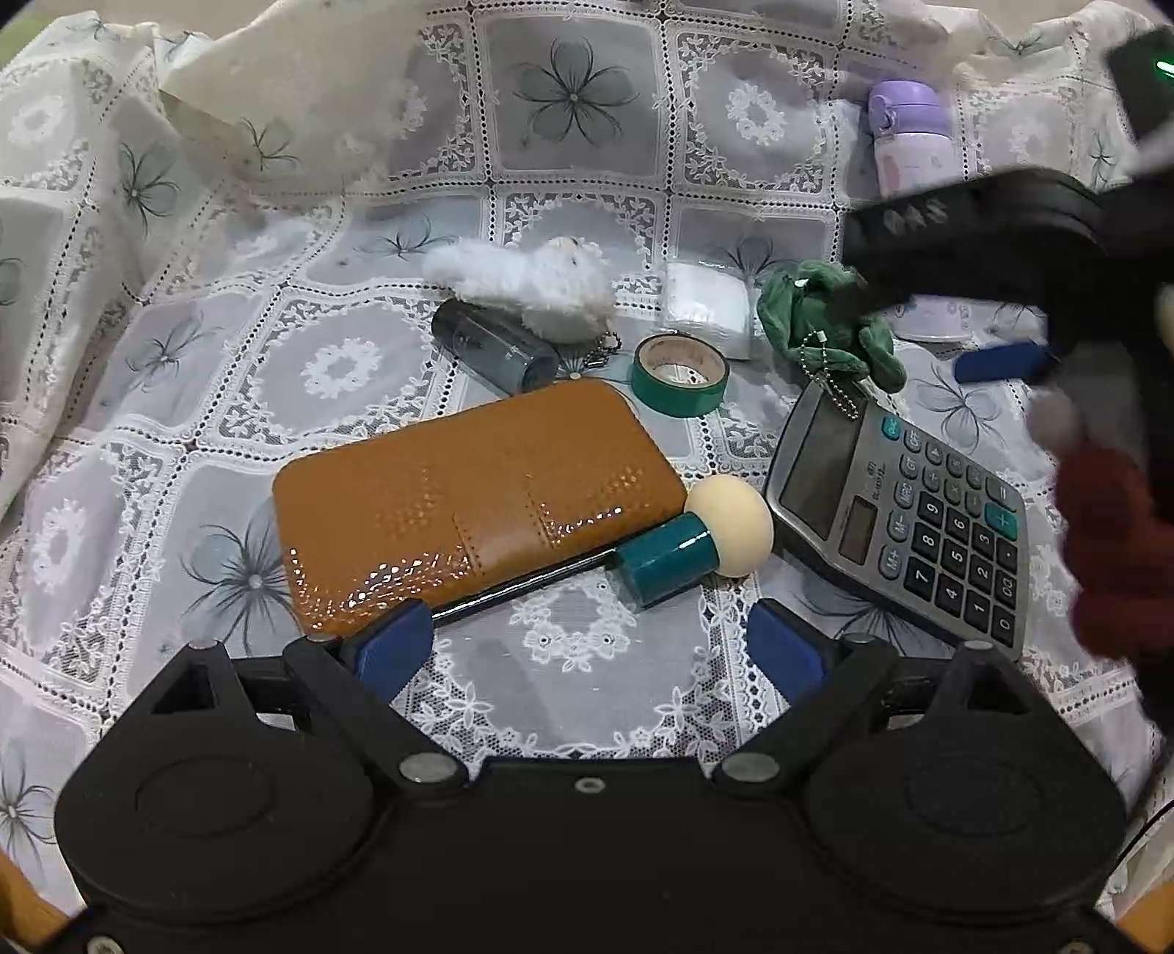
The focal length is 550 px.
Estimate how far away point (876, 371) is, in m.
0.248
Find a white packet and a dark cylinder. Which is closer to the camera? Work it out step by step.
White packet: pixel (708, 304), depth: about 27.8 cm
Dark cylinder: pixel (491, 345), depth: about 24.8 cm
Depths: 24.8 < 27.8
Closer: dark cylinder
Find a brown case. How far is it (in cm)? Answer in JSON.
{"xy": [469, 499], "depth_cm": 18.6}
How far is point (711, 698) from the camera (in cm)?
16.4
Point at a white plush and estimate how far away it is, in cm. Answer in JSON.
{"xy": [543, 282], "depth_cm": 24.8}
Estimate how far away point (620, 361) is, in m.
0.274
